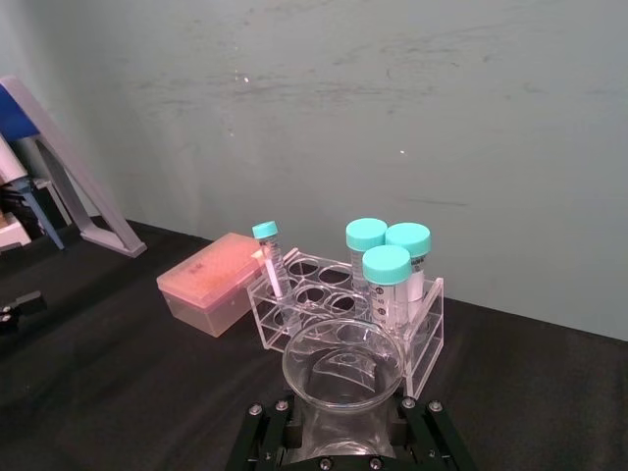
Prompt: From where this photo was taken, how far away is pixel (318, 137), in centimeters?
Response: 74.9

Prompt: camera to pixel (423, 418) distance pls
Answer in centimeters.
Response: 12.8

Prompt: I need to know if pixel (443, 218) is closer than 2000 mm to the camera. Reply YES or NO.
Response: YES

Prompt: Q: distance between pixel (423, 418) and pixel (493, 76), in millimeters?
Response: 538

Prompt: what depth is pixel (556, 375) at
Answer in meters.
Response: 0.308

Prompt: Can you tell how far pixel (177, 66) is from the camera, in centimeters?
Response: 86.7

